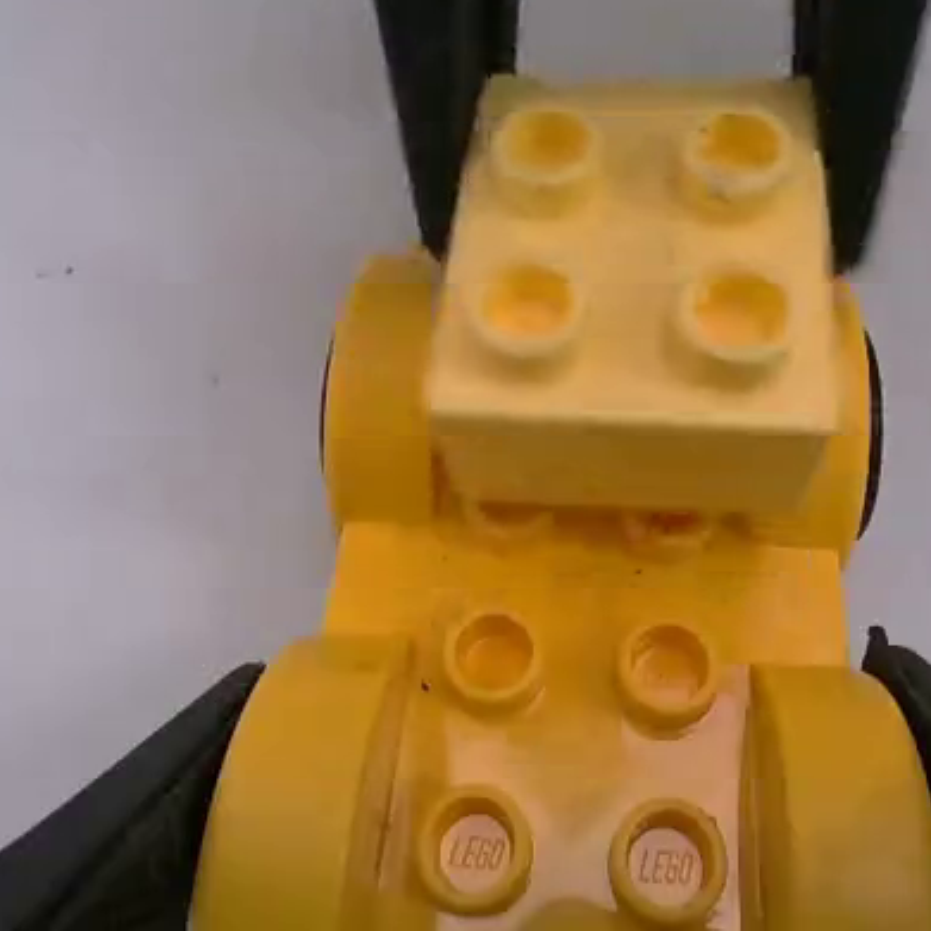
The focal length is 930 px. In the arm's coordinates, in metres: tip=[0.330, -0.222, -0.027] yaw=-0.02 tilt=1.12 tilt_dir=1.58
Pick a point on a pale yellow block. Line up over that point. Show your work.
Pale yellow block: at (632, 360)
Where the gripper would land: (570, 706)
Error right in the picture ≈ 0.008 m
Error up in the picture ≈ 0.014 m
Picture right, in the arm's axes = (cos(yaw), sin(yaw)) = (cos(-0.02), sin(-0.02)) = (1.000, -0.020)
Picture up, in the arm's axes = (-sin(yaw), cos(yaw)) = (0.020, 1.000)
Move = error right × picture right + error up × picture up = 0.008 × (1.000, -0.020) + 0.014 × (0.020, 1.000) = (0.008, 0.014) m
Target = tip + move = (0.330, -0.222) + (0.008, 0.014) = (0.338, -0.208) m
Distance to move = √(0.008² + 0.014²) = 0.016 m
Lined up already (within 0.02 m)? 0.016 < 0.02, so yes
